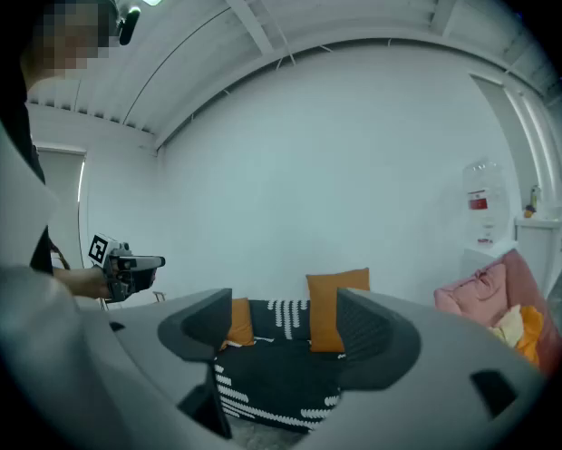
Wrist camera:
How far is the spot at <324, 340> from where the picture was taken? around 66.5 cm
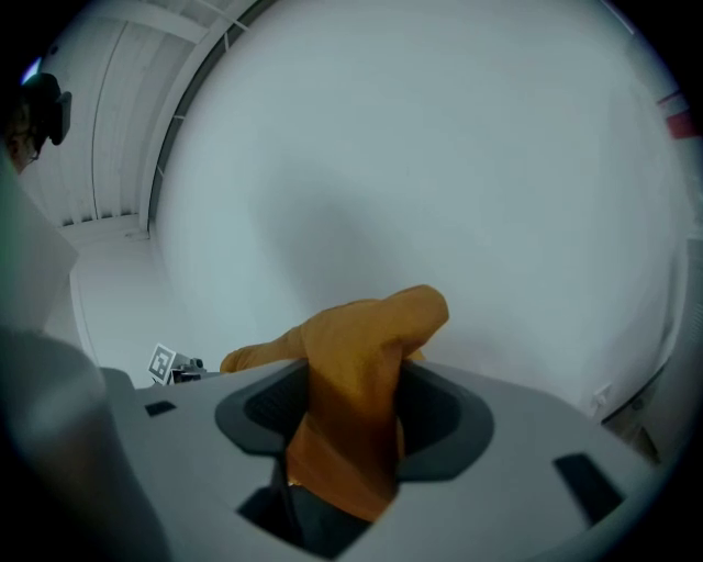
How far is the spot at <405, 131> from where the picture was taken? around 24.4 cm
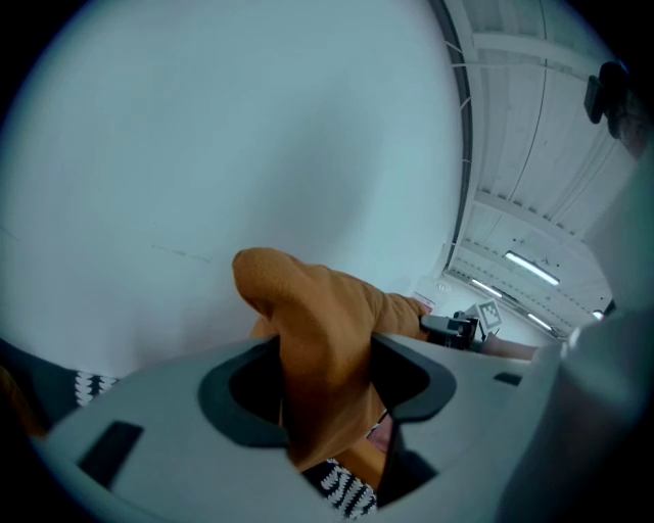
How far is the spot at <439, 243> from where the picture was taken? around 172.6 cm
